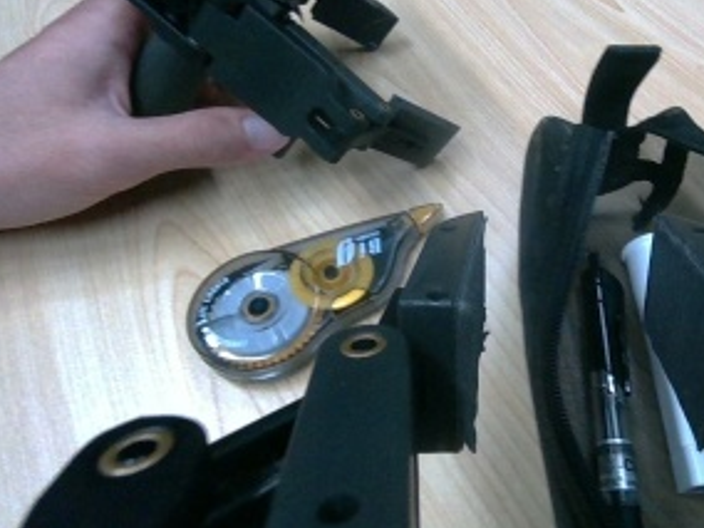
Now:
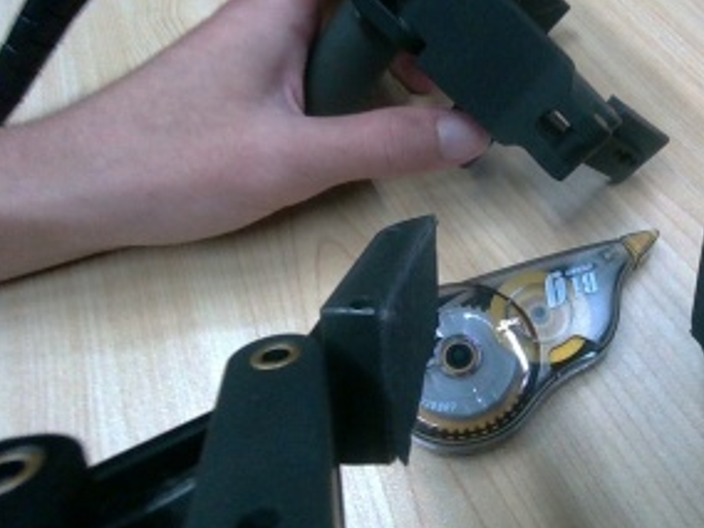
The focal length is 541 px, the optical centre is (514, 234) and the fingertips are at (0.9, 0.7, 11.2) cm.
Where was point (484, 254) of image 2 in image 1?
[301, 228]
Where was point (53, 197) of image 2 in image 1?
out of view
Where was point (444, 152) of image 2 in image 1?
[252, 144]
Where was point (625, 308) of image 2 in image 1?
[403, 263]
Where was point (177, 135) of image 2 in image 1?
[4, 134]
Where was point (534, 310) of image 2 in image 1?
[325, 269]
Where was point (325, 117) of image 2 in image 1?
[146, 117]
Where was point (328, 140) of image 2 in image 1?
[144, 136]
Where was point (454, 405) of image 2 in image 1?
[252, 344]
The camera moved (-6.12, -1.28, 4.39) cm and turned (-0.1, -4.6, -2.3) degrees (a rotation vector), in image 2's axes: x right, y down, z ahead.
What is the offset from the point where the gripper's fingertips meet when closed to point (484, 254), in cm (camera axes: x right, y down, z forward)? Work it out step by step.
Match in image 1: (301, 228)
Lens distortion: small
Corrected for the turn = (301, 228) rotated by (0.1, 4.6, 2.3) degrees = (350, 220)
Parallax in x = 350 - 484 = -134 px
Pixels from centre = 350 - 514 = -164 px
Depth = (focal length * move right - pixels from centre * move ahead) / parallax = (541 * (-6.12) - (-164) * 4.39) / (-134) = (-3310.92 - (-719.96)) / (-134) = -2590.96 / (-134) = 19.3 cm
Right of the camera = (x - centre x) * depth / focal length = (484 - 514) * 19.3 / 541 = -1.1 cm
Down from the camera = (y - centre y) * depth / focal length = (254 - 234) * 19.3 / 541 = 0.7 cm
Offset = (right, down, depth) - fingertips = (-1.1, 0.7, 19.3) - (0.9, 0.7, 11.2) = (-2.0, 0.0, 8.1) cm
Between the fingers? no
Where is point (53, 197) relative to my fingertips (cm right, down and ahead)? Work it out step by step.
Match in image 1: out of view, so can't triangulate
Depth by eye: about 14.7 cm
Right of the camera: about -12.7 cm
Down from the camera: about -1.0 cm
Offset = (right, down, depth) - fingertips = (-12.7, -1.0, 14.7) - (0.9, 0.7, 11.2) = (-13.6, -1.7, 3.5) cm
Between the fingers? no
